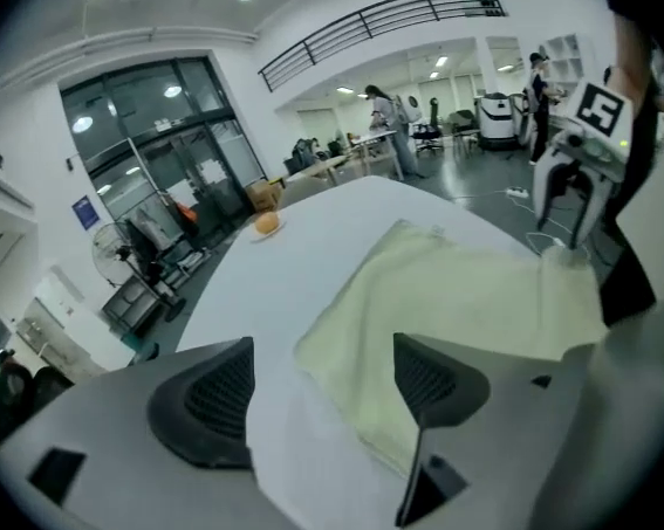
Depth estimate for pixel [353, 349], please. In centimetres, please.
It's about 20.6 centimetres away.

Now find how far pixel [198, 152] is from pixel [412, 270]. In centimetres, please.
roughly 421.2 centimetres

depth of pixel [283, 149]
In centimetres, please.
About 402.0 centimetres from the camera.

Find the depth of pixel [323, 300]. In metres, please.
Somewhere near 0.281 metres.

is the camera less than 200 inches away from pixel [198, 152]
yep

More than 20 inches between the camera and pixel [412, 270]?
nope

